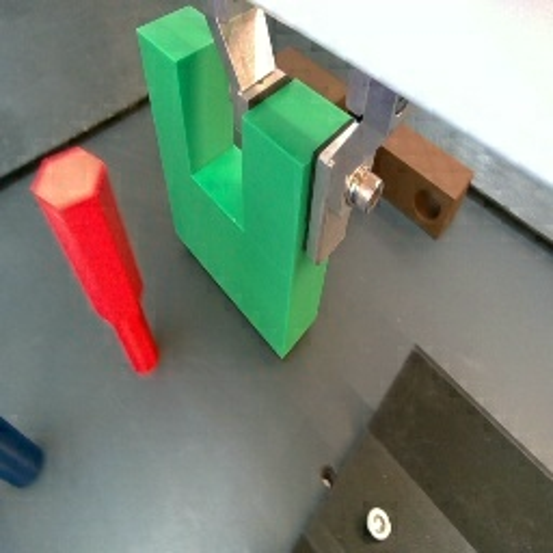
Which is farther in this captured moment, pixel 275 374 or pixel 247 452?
pixel 275 374

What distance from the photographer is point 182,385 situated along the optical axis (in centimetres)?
18.7

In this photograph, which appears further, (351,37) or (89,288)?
(89,288)

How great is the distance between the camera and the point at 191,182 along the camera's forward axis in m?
0.191

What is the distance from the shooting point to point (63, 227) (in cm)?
11.3

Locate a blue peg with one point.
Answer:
[11, 454]

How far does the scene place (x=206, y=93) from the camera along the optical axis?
171 mm

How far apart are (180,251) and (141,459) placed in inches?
4.05

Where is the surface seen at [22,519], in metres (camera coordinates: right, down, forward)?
(-0.114, 0.083, 0.154)

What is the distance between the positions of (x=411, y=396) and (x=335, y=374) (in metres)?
0.044

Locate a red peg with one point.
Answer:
(96, 251)

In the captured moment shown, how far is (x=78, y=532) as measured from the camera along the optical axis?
15.2cm

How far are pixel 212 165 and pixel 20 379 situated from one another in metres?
0.139

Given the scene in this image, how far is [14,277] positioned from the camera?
216mm

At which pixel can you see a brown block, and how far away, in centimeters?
[422, 184], 23.3 centimeters

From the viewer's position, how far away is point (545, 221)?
0.779ft

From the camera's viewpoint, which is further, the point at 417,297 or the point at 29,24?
the point at 29,24

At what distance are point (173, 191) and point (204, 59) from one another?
0.073 m

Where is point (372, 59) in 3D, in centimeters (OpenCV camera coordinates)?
(2.2, -3.5, 7.2)

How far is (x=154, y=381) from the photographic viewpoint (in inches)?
7.37
